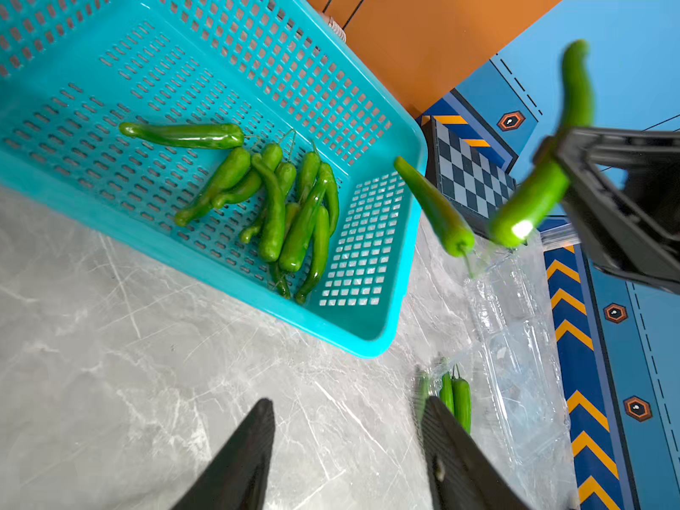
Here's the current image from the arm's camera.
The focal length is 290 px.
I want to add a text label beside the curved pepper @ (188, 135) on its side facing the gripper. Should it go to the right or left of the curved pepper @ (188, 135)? Right
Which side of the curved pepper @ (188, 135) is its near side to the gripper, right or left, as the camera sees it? Right
